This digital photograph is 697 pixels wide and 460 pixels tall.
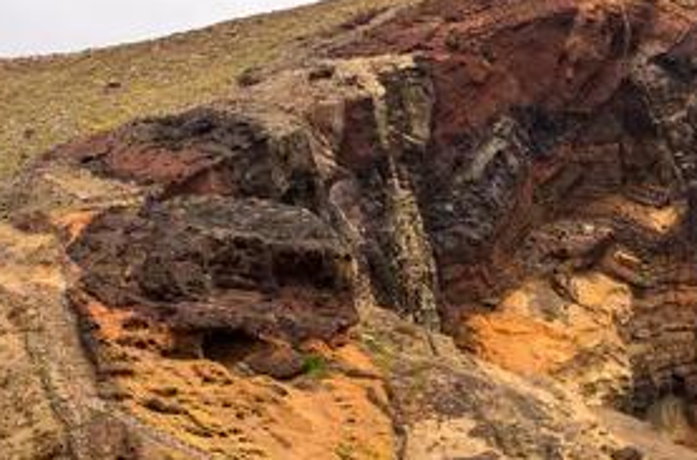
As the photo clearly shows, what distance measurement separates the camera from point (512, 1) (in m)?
57.6

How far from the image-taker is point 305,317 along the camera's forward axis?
35654 mm

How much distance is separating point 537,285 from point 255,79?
1380cm

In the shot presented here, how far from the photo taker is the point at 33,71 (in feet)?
215

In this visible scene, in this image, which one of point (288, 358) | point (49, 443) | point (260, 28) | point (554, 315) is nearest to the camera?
point (49, 443)

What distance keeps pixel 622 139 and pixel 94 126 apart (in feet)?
71.9

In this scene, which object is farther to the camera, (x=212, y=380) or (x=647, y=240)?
(x=647, y=240)

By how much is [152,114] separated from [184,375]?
19.0 m

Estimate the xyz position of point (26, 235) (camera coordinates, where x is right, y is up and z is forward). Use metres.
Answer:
(-8.77, -0.16, 37.21)

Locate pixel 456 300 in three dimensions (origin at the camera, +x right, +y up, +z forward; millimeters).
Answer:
(4186, -2722, 51934)

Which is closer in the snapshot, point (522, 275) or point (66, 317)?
point (66, 317)

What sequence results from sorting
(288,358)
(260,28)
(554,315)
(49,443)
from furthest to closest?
1. (260,28)
2. (554,315)
3. (288,358)
4. (49,443)

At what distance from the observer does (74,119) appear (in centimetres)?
5126

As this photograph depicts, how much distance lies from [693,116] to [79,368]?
112 feet

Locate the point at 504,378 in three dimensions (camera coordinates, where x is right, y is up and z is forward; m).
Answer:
(4.91, -4.66, 42.05)

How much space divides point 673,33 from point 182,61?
2173 cm

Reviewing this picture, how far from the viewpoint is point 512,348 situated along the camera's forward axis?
50.8 meters

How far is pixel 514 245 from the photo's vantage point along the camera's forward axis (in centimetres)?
5430

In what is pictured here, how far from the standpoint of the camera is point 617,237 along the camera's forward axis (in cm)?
5580

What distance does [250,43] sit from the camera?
62990mm

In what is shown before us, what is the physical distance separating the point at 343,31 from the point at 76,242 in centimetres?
2693

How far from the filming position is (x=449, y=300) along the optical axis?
51.7 m
